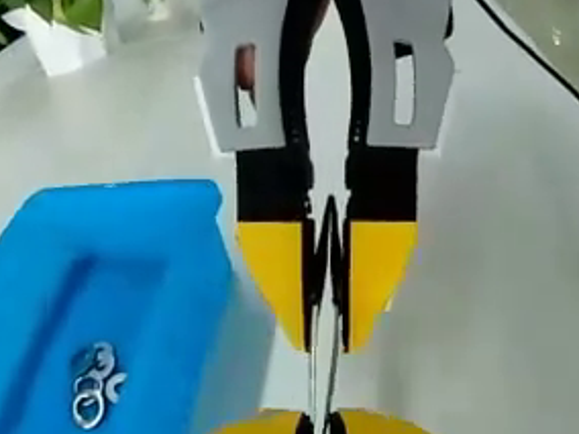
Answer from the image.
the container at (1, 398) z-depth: 16.8 cm
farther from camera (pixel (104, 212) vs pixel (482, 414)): pixel (104, 212)
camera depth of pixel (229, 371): 17.6 cm
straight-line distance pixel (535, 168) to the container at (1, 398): 33.6 cm
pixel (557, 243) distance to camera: 19.5 cm
